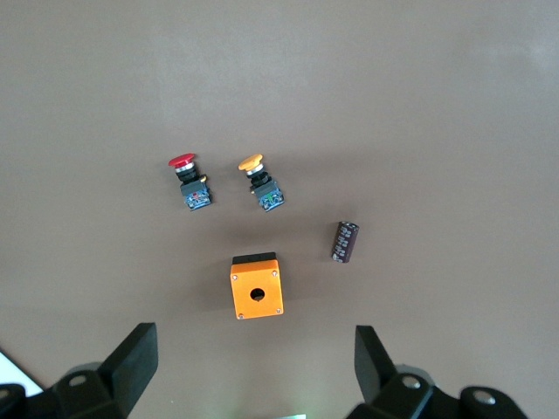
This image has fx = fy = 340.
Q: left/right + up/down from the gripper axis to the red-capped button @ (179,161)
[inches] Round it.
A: left: 5 inches, up: 4 inches
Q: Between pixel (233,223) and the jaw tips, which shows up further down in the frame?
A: the jaw tips
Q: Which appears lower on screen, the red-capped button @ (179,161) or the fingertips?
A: the fingertips
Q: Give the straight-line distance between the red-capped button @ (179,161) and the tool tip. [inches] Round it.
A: roughly 14 inches
